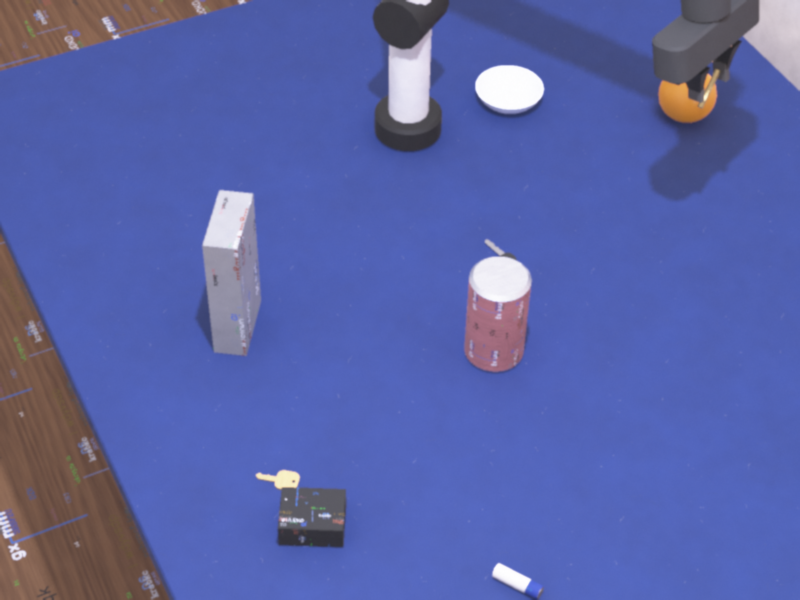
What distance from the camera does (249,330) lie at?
172.7 centimetres

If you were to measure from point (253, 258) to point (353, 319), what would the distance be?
142 millimetres

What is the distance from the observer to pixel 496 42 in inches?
83.34

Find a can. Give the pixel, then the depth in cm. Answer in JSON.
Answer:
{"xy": [497, 313], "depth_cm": 164.1}

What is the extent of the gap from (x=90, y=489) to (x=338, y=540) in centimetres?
98.1

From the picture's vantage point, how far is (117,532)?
2376 millimetres

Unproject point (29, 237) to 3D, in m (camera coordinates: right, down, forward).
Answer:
(-0.441, -0.074, 1.848)

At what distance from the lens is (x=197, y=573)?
1.53 meters

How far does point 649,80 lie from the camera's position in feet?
6.78

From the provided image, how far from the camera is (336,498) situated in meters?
1.56

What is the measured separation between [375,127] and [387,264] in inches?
9.01

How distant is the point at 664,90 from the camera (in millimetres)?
1979

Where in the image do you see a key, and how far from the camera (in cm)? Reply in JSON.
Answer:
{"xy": [281, 479], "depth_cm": 160.8}

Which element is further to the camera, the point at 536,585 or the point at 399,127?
the point at 399,127

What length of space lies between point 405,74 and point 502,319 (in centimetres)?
39.5

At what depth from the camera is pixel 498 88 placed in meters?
2.04

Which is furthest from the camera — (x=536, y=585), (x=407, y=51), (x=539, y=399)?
(x=407, y=51)

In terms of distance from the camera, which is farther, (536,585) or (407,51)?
(407,51)

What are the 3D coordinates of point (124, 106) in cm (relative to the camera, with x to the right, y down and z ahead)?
(-35.7, -25.1, 201.3)
